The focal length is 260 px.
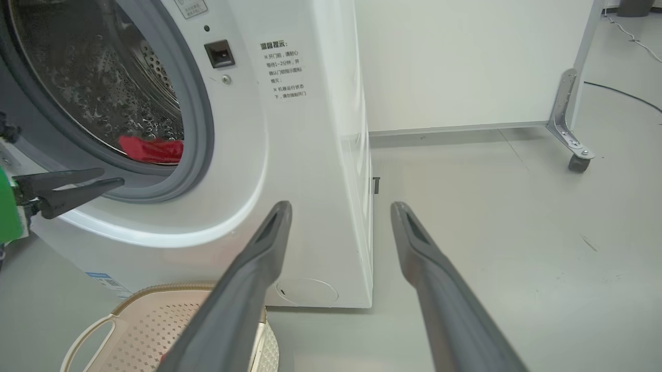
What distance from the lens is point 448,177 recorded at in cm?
72.2

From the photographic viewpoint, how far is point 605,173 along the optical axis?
62.8 cm

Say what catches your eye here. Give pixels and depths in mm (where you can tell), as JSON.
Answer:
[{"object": "black cable", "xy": [620, 93]}, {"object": "castor leg", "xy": [576, 162], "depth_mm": 641}]

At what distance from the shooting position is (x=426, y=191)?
692 mm

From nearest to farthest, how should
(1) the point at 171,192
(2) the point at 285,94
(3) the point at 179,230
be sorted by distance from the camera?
(2) the point at 285,94
(1) the point at 171,192
(3) the point at 179,230

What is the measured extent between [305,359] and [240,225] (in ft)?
0.876

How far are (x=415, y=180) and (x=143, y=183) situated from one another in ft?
2.082

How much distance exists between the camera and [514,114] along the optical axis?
0.735 metres

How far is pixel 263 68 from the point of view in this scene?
0.200 metres

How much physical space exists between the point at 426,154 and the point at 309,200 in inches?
25.38

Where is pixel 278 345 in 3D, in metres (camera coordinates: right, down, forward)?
(-0.088, 0.287, 0.444)

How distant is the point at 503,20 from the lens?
1.925ft

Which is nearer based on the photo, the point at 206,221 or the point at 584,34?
the point at 206,221

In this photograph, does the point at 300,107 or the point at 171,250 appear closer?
the point at 300,107

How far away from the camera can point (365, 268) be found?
37.2 cm

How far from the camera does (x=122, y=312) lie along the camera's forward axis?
0.399m

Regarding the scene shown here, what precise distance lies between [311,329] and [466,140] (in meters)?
0.744

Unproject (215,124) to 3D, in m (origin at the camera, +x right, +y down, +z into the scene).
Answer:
(-0.115, -0.059, 0.260)
